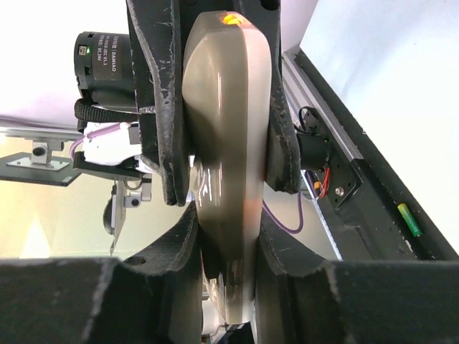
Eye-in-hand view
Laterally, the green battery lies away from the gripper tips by two hundred twenty-four millimetres to the right.
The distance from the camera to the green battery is three hundred forty-three millimetres.
